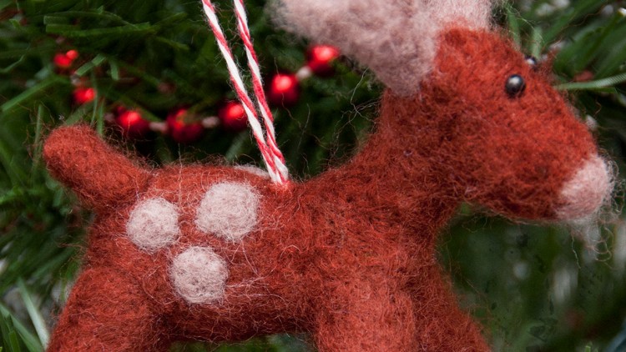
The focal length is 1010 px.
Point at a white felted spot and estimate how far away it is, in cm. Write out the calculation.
Pixel: (228, 210)
Endpoints: (196, 225), (258, 197)
Apparent size = sqrt((258 - 196)^2 + (225 - 197)^2) = 68 px
Physical size ≈ 1.1 cm
Distance = focal length * physical size / apparent size = 1010 * 1.1 / 68 = 16.3 cm
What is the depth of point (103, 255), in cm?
17.5
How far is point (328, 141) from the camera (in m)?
0.198
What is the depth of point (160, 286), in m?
0.170
